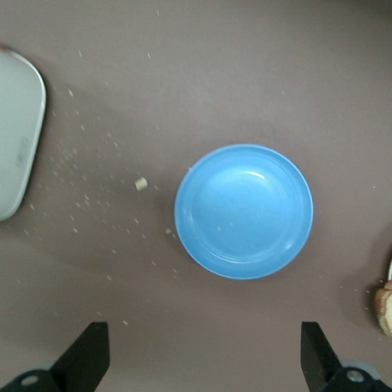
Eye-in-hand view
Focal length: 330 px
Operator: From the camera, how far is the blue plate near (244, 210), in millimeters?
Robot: 483 mm or so.
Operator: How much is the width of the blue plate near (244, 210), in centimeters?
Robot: roughly 20.0 cm
